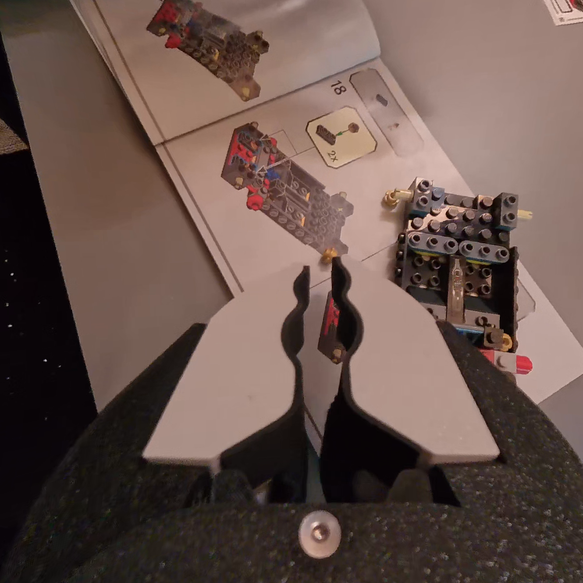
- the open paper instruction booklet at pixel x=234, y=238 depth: 0.16 m
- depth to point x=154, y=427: 0.07 m
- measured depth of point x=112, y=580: 0.05 m
